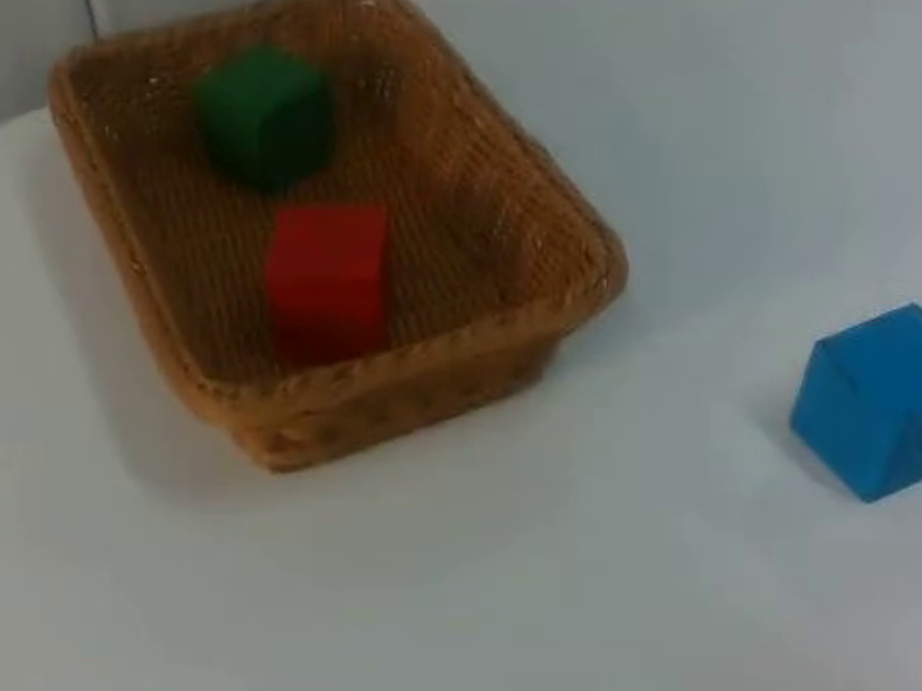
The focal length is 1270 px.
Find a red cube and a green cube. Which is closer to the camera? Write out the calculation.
Red cube: pixel (327, 279), depth ≈ 52.7 cm
Green cube: pixel (262, 115), depth ≈ 61.6 cm
Depths: 52.7 < 61.6
Closer: red cube
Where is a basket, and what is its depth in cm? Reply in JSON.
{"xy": [561, 214], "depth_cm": 54.3}
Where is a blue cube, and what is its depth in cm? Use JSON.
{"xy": [889, 399], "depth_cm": 48.0}
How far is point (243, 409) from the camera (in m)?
0.476
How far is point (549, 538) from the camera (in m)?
0.507
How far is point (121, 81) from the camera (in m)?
0.663
